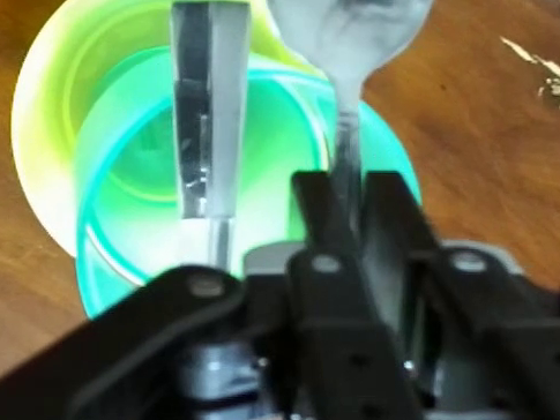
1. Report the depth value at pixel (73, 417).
9.4 cm.
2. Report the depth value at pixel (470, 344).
11.5 cm.
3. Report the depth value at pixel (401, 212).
15.2 cm.
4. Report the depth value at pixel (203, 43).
18.8 cm.
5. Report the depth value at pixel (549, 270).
41.5 cm.
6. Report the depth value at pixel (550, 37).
37.8 cm.
